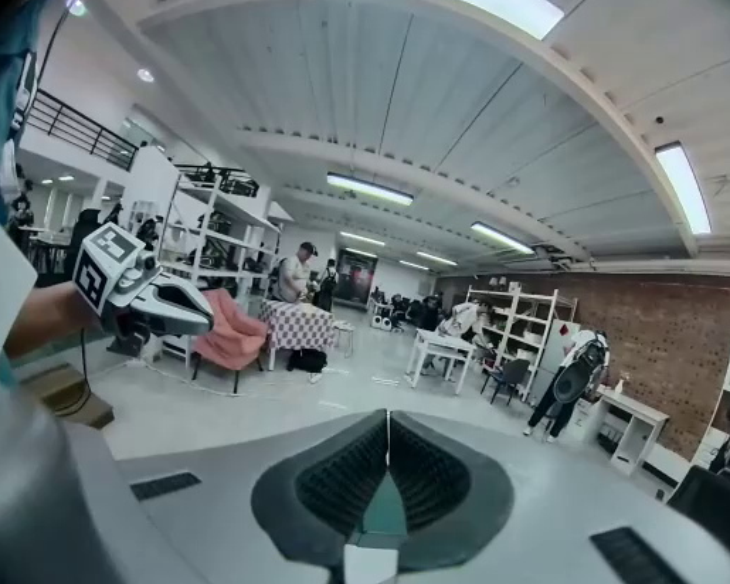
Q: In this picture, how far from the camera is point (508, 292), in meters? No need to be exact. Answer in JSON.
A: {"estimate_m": 4.60}
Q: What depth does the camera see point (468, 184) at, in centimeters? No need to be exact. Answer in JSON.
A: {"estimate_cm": 281}
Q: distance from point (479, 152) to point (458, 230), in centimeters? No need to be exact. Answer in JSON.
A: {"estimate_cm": 294}
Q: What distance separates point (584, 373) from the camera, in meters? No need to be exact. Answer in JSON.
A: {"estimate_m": 1.63}
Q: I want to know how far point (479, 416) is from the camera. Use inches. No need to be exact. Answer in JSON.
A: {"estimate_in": 100}
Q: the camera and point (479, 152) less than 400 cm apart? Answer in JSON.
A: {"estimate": true}
